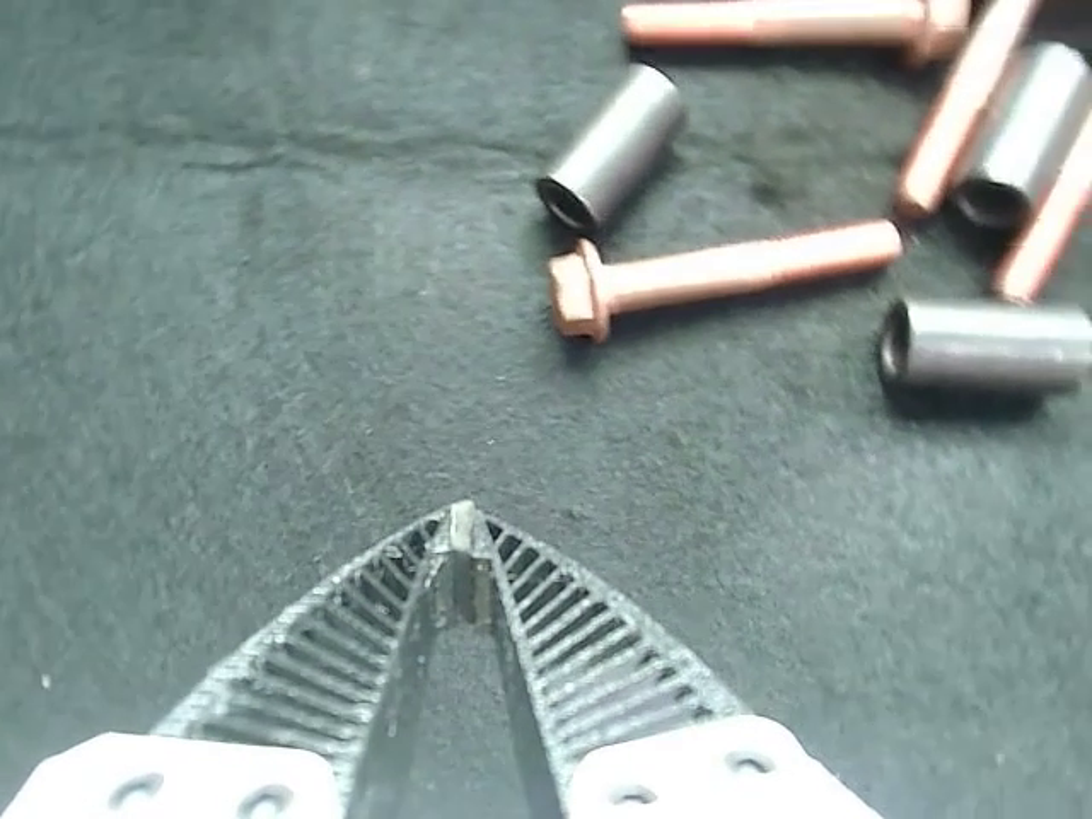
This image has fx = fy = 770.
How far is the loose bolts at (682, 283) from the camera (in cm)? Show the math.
Real span ≈ 6.8 cm
Endpoints: (552, 293), (870, 270)
Span in the image = √((870 - 552)² + (293 - 270)²) = 319 px
Distance = focal length × real span / span in the image = 770 × 6.8 / 319 = 16.4 cm
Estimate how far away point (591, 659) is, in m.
0.09
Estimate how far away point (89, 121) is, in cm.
18.8
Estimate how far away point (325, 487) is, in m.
0.16
